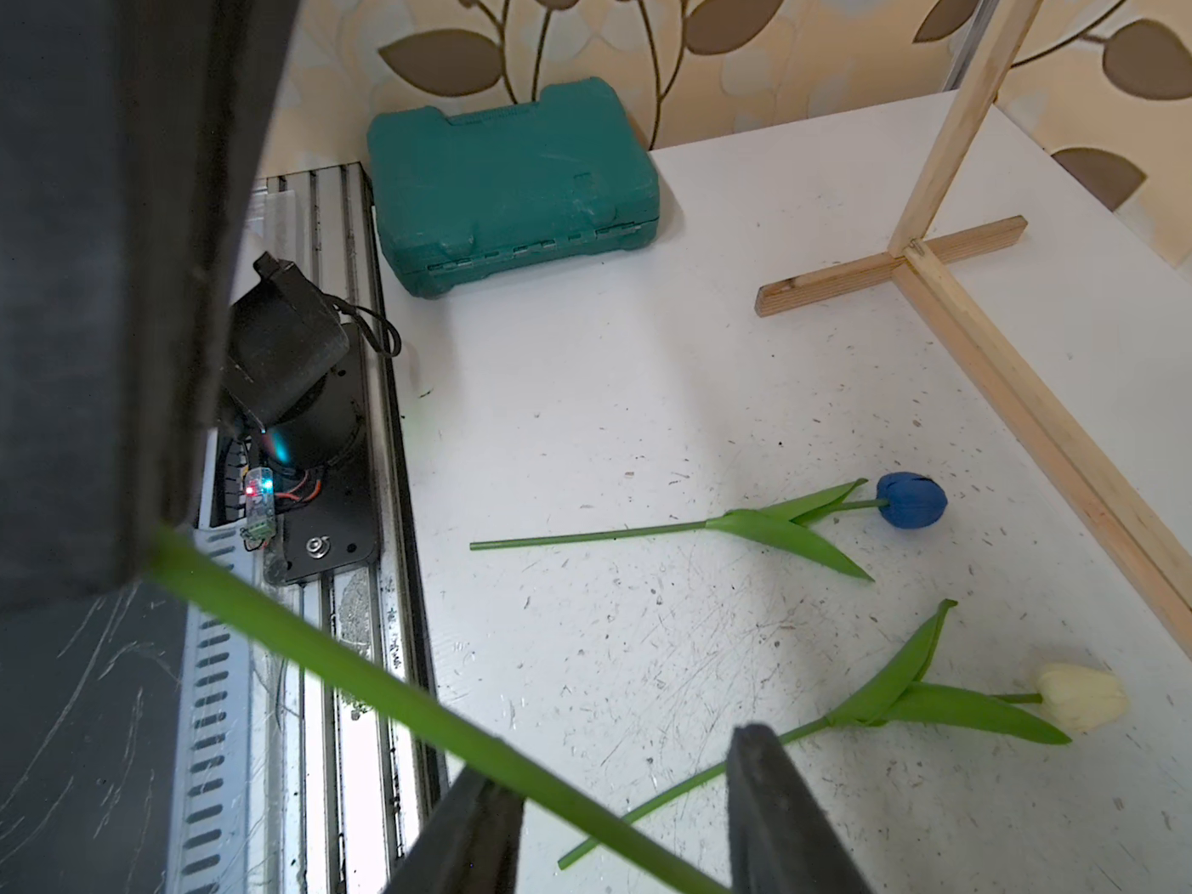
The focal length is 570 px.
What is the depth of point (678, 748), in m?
0.329
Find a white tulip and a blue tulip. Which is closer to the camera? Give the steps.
White tulip: at (1086, 699), depth ≈ 31.2 cm
Blue tulip: at (916, 498), depth ≈ 37.6 cm
Compare the depths: 31.2 < 37.6
Answer: white tulip
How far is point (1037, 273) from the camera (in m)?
0.520
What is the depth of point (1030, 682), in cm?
34.6
